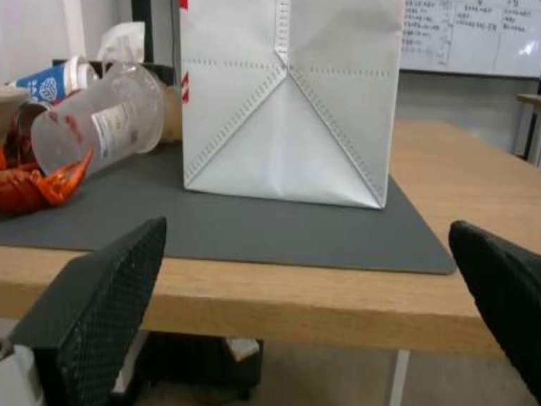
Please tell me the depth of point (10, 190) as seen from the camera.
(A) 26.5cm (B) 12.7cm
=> (A)
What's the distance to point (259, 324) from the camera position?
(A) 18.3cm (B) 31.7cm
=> (A)
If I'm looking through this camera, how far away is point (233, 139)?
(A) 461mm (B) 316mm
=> (B)
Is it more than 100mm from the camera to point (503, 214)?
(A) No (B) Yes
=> (B)
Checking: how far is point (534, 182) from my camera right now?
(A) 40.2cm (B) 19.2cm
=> (A)
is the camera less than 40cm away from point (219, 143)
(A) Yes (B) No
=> (A)
